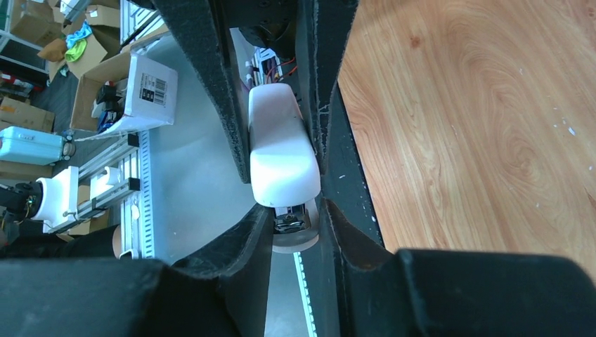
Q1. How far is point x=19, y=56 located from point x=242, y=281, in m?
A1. 4.52

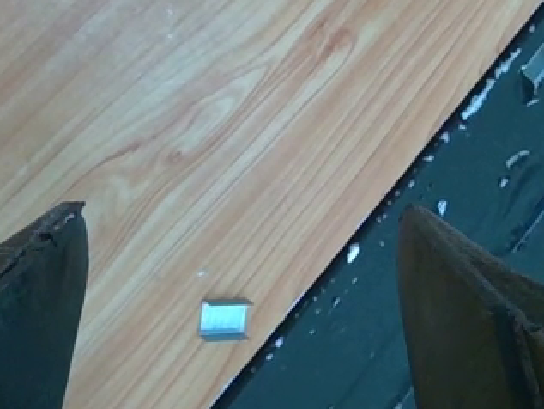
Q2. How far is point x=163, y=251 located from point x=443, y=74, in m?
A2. 0.13

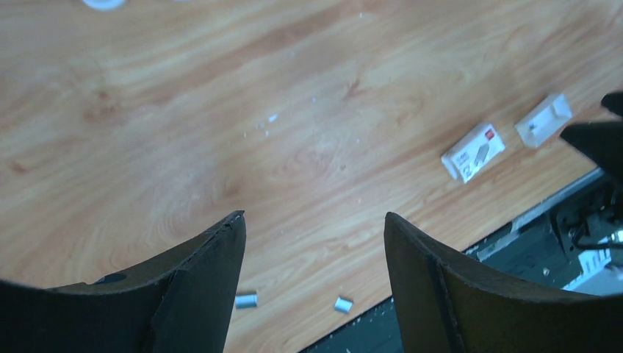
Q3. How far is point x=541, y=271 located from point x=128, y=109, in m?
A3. 0.45

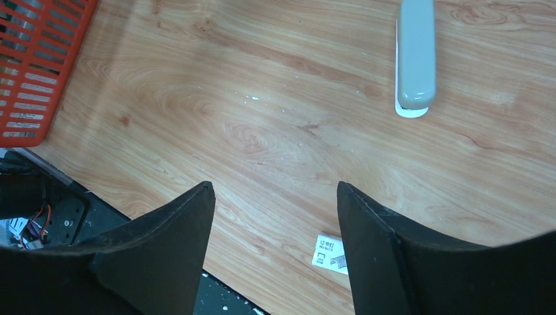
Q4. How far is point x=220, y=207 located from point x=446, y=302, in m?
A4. 0.29

